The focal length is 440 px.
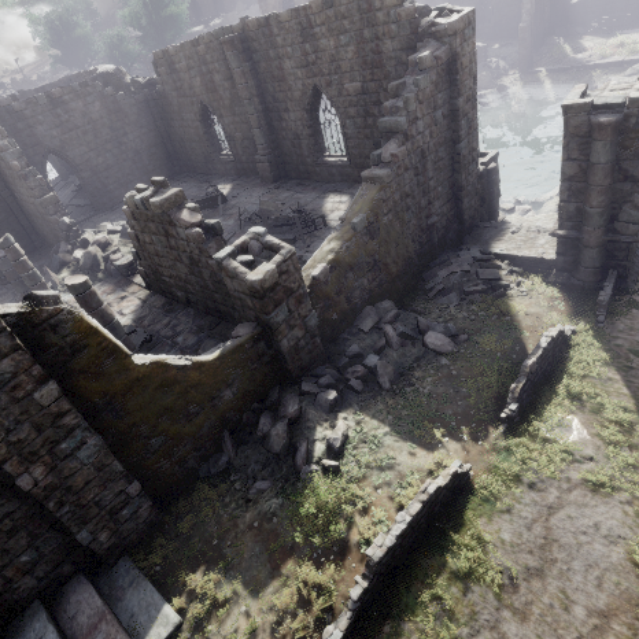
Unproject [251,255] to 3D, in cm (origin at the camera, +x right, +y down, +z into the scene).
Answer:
(-164, -154, 1045)

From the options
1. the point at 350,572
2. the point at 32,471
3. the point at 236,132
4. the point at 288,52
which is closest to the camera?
the point at 32,471

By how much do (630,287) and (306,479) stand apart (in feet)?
36.9

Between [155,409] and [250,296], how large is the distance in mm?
3208

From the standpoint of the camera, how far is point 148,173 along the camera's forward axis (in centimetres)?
2730

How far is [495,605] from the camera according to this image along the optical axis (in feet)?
23.0

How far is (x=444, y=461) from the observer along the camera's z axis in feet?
30.7

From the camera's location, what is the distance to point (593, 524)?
25.3 ft

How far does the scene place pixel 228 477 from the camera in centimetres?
1018

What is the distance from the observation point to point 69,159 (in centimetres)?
2382

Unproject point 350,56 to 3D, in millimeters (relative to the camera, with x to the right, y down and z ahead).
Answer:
(1117, -9680, 15920)

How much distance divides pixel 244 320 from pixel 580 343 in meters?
8.70

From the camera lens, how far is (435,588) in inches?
285

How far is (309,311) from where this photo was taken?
37.1 ft

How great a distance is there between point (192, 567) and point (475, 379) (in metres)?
7.50

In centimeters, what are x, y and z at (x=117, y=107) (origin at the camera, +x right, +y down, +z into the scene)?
(-1176, -1232, 2487)

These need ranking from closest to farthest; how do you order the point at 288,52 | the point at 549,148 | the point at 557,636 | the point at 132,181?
the point at 557,636, the point at 288,52, the point at 132,181, the point at 549,148

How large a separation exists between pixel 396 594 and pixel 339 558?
4.11 ft

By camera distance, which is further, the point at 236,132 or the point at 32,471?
the point at 236,132

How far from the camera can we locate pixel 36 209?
2008cm

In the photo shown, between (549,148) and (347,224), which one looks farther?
(549,148)

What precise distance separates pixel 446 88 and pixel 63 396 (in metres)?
13.8

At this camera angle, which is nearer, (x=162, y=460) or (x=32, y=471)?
(x=32, y=471)
